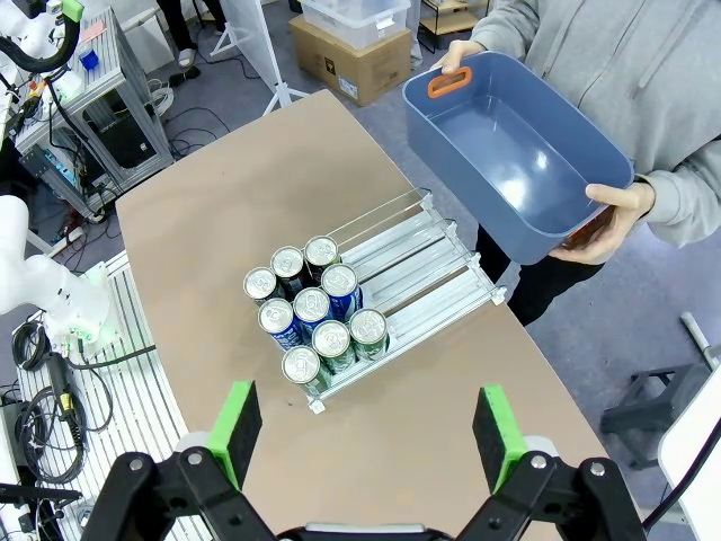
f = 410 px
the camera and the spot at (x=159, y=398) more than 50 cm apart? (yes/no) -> yes
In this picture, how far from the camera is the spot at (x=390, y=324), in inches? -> 26.9
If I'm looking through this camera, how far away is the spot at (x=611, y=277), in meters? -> 1.627
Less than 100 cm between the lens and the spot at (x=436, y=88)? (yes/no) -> yes
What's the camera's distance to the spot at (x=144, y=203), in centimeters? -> 84.0
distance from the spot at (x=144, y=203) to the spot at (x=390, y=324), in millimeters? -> 626
